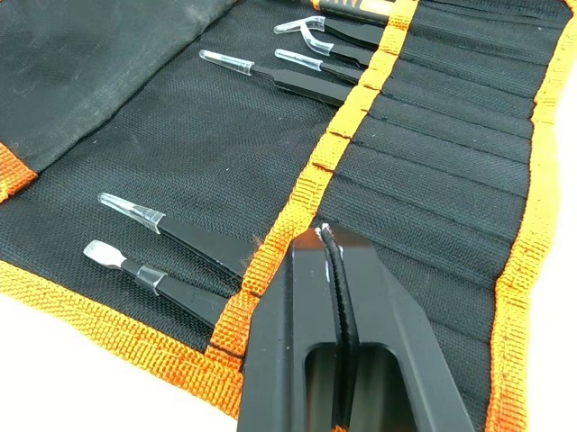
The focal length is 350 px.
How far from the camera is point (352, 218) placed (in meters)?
0.114

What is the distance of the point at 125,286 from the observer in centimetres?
10.6

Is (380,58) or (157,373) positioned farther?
(380,58)

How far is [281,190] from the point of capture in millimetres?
122

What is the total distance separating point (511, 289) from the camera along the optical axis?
0.330ft

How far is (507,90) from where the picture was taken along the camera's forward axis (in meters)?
0.143

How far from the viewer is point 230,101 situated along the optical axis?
0.482ft

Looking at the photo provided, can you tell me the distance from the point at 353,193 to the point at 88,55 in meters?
0.127

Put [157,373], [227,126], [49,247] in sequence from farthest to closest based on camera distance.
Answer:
[227,126] → [49,247] → [157,373]

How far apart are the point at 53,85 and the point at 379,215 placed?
0.456 feet

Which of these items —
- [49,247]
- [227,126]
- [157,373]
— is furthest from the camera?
[227,126]

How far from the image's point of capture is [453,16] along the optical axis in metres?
0.162

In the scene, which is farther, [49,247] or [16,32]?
[16,32]

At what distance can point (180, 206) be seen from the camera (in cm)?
11.9

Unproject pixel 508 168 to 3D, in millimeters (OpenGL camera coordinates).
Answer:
(79, 16, -123)

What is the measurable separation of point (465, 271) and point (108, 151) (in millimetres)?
132

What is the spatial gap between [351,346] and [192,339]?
0.054 m

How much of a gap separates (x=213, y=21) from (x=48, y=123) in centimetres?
9.1

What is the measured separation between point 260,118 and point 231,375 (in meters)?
0.097

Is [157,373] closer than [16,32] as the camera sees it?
Yes

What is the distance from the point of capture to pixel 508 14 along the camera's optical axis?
15.9 cm

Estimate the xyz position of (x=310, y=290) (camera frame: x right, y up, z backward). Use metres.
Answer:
(0.004, -0.014, -0.066)

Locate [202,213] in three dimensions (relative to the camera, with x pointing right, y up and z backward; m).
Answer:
(-0.029, 0.000, -0.118)
